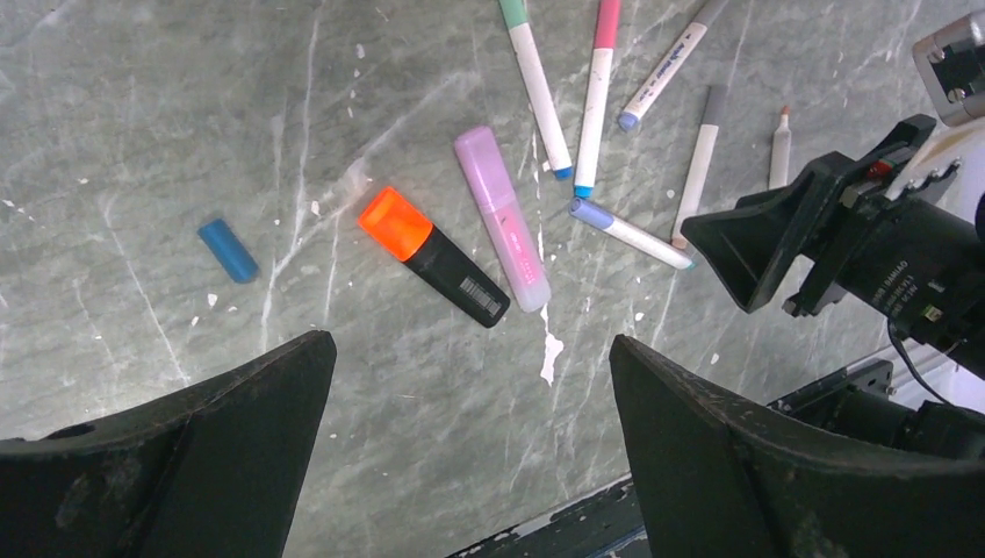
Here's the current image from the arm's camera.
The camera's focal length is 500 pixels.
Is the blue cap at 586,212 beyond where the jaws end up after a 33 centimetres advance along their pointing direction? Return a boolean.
False

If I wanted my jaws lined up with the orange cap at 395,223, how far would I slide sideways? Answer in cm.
4.5 to the left

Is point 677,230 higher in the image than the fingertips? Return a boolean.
True

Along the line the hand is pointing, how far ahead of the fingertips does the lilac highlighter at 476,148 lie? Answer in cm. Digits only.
14.9

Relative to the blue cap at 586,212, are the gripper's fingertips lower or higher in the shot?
Lower

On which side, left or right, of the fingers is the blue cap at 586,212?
right

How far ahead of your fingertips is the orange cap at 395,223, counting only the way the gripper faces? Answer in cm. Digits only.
10.9

